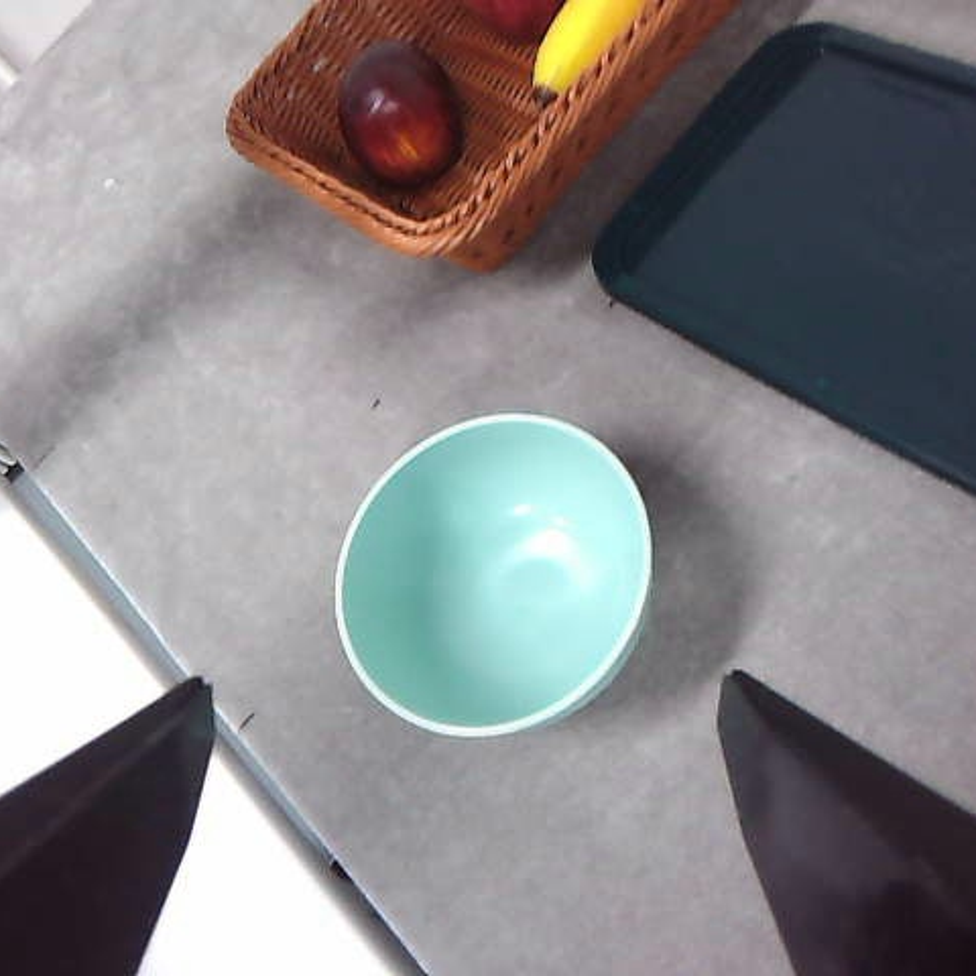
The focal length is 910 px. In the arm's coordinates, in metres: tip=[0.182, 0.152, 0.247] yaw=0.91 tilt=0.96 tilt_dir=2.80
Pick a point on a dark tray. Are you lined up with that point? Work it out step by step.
Dark tray: pixel (867, 228)
Spot straight below the gripper: (739, 888)
Gap right in the picture ~ 0.089 m
Gap up in the picture ~ 0.245 m
Picture right, in the arm's axes = (cos(yaw), sin(yaw)) = (cos(0.91), sin(0.91)) = (0.614, 0.790)
Picture up, in the arm's axes = (-sin(yaw), cos(yaw)) = (-0.790, 0.614)
Move = gap right * picture right + gap up * picture up = 0.089 * (0.614, 0.790) + 0.245 * (-0.790, 0.614) = (-0.139, 0.221) m
Target = tip + move = (0.182, 0.152) + (-0.139, 0.221) = (0.043, 0.373) m
Length of the move = sqrt((-0.139)**2 + 0.221**2) = 0.261 m
Lined up (within 0.02 m)? 0.261 >= 0.02, so no
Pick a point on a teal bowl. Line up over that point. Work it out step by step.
Teal bowl: pixel (497, 568)
Spot straight below the gripper: (739, 888)
Gap right in the picture ~ -0.075 m
Gap up in the picture ~ 0.119 m
Picture right, in the arm's axes = (cos(yaw), sin(yaw)) = (cos(0.91), sin(0.91)) = (0.614, 0.790)
Picture up, in the arm's axes = (-sin(yaw), cos(yaw)) = (-0.790, 0.614)
Move = gap right * picture right + gap up * picture up = -0.075 * (0.614, 0.790) + 0.119 * (-0.790, 0.614) = (-0.140, 0.014) m
Target = tip + move = (0.182, 0.152) + (-0.140, 0.014) = (0.042, 0.166) m
Length of the move = sqrt((-0.140)**2 + 0.014**2) = 0.141 m
Already lined up (within 0.02 m)? 0.141 >= 0.02, so no
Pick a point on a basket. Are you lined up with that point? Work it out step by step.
Basket: pixel (470, 218)
Spot straight below the gripper: (739, 888)
Gap right in the picture ~ -0.062 m
Gap up in the picture ~ 0.254 m
Picture right, in the arm's axes = (cos(yaw), sin(yaw)) = (cos(0.91), sin(0.91)) = (0.614, 0.790)
Picture up, in the arm's axes = (-sin(yaw), cos(yaw)) = (-0.790, 0.614)
Move = gap right * picture right + gap up * picture up = -0.062 * (0.614, 0.790) + 0.254 * (-0.790, 0.614) = (-0.239, 0.107) m
Target = tip + move = (0.182, 0.152) + (-0.239, 0.107) = (-0.057, 0.259) m
Length of the move = sqrt((-0.239)**2 + 0.107**2) = 0.262 m
Lined up (within 0.02 m)? 0.262 >= 0.02, so no
